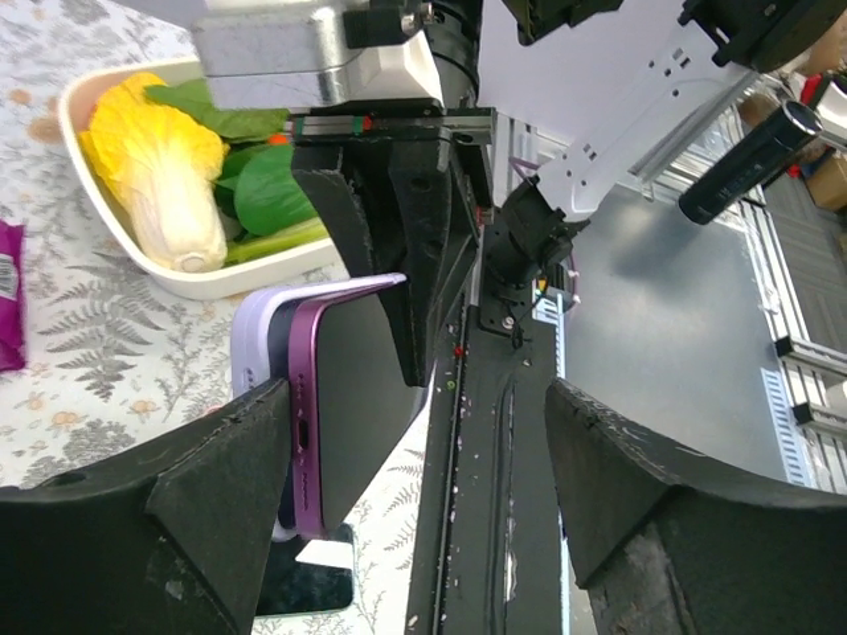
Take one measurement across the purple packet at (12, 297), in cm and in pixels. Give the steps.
Real span ~ 12.9 cm
Opposite edges: (12, 226), (12, 369)
Span in pixels = 369 - 226 = 143 px
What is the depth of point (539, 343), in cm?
63.7
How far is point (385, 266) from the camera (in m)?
0.232
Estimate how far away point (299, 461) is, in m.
0.143
